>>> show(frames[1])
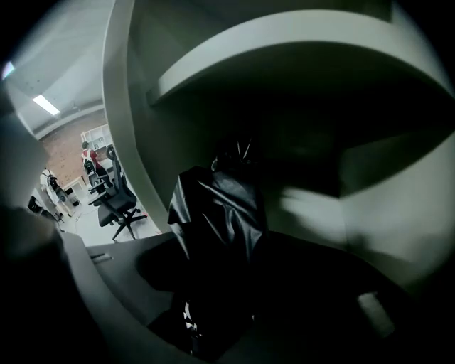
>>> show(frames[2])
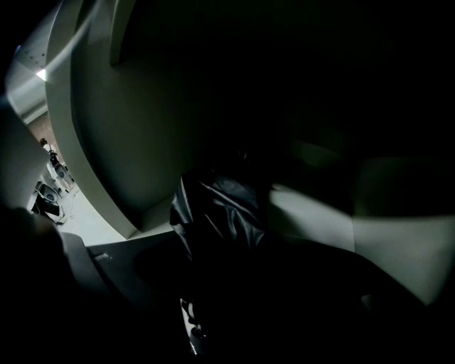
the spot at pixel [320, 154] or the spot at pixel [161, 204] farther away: the spot at pixel [320, 154]
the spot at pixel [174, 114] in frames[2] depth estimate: 12.3 cm
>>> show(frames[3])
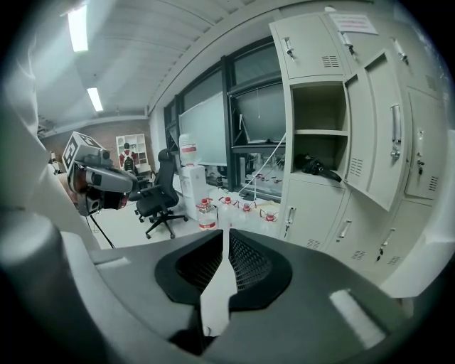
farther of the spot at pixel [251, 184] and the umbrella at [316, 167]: the spot at pixel [251, 184]
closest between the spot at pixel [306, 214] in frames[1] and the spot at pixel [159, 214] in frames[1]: the spot at pixel [159, 214] in frames[1]
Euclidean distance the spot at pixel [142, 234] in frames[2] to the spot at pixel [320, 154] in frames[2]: 40.5 cm
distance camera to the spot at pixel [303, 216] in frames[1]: 16.7 cm
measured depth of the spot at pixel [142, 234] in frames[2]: 11.0 cm
